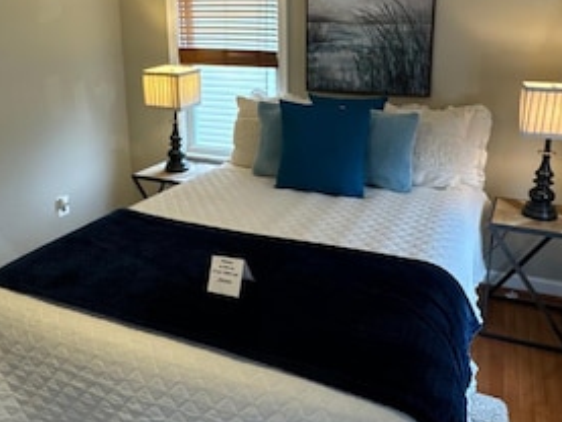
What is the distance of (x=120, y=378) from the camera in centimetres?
156

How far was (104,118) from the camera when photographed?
3.61 metres

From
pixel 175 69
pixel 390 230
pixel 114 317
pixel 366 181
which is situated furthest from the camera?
pixel 175 69

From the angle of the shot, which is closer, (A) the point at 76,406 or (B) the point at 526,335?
(A) the point at 76,406

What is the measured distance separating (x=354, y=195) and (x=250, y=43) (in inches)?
57.0

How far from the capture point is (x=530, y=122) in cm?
234

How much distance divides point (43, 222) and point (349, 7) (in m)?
2.38

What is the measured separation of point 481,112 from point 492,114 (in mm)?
170

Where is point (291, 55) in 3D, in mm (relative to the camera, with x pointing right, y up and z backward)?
(70, 1029, -3136)

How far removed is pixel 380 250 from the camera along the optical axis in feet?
6.52

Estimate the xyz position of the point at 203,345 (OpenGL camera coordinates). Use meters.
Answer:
(-0.22, -0.36, -1.51)

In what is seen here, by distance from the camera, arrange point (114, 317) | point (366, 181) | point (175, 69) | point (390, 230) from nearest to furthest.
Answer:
1. point (114, 317)
2. point (390, 230)
3. point (366, 181)
4. point (175, 69)

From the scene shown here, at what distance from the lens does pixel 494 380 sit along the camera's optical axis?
245cm

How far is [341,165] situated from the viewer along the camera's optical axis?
2.48 meters

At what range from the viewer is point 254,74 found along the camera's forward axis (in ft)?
11.2

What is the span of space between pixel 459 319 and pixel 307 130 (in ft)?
3.91

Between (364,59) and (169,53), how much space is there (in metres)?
1.45

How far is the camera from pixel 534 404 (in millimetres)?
2293

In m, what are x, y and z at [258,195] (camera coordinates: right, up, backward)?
(-0.11, 0.10, -2.53)

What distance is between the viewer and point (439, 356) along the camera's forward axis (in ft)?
4.84

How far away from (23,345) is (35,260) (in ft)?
1.14

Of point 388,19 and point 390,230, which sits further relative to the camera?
point 388,19
